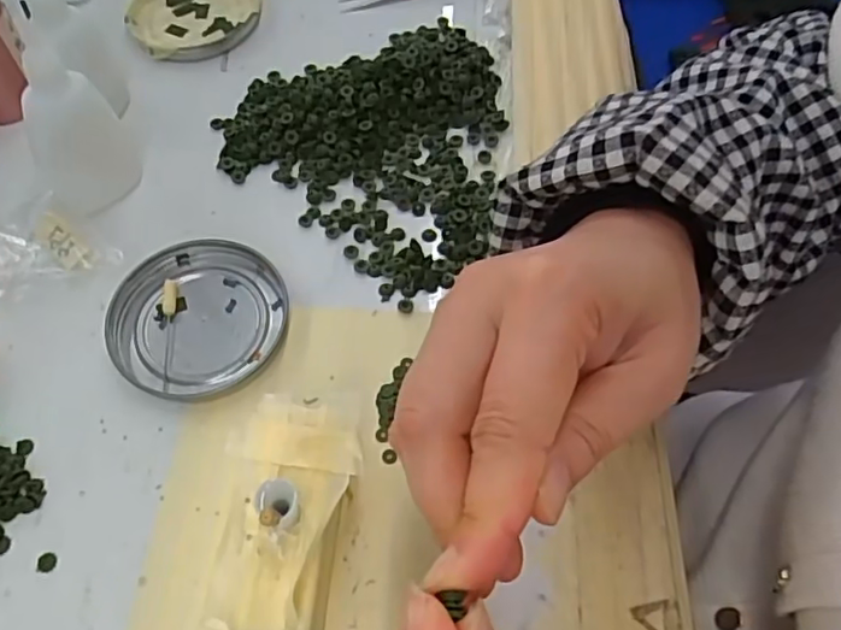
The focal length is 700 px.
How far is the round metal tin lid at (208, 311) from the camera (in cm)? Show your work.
Endpoints: (104, 321), (288, 321)
True span ≈ 8.3 cm
Span in the image = 288 − 104 = 184 px
Distance = focal length × true span / span in the image = 700 × 8.3 / 184 = 31.6 cm
